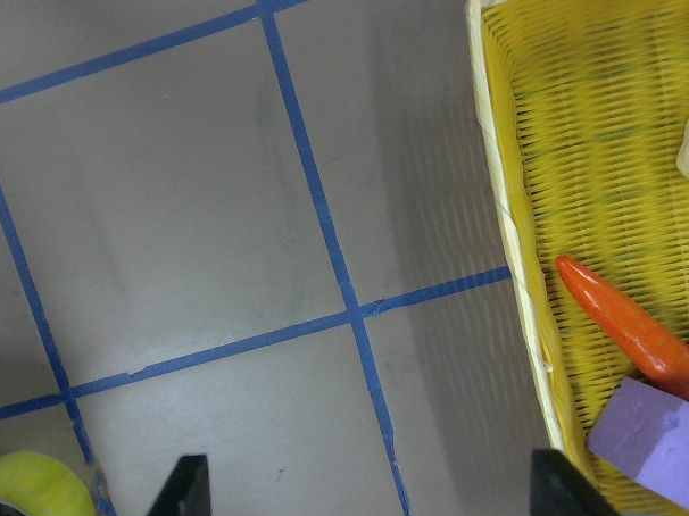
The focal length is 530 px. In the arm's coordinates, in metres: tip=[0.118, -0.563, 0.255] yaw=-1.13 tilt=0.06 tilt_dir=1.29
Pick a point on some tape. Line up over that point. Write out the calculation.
Tape: pixel (31, 488)
Going straight down, the gripper lands at: (359, 327)
Offset right in the picture ~ -0.251 m
Offset up in the picture ~ -0.115 m
Picture right, in the arm's axes = (cos(yaw), sin(yaw)) = (cos(-1.13), sin(-1.13)) = (0.427, -0.904)
Picture up, in the arm's axes = (-sin(yaw), cos(yaw)) = (0.904, 0.427)
Move = offset right * picture right + offset up * picture up = -0.251 * (0.427, -0.904) + (-0.115) * (0.904, 0.427) = (-0.211, 0.178) m
Target = tip + move = (0.118, -0.563) + (-0.211, 0.178) = (-0.093, -0.385) m
Distance to move = sqrt((-0.211)**2 + 0.178**2) = 0.276 m
Lined up already (within 0.02 m)? 0.276 >= 0.02, so no
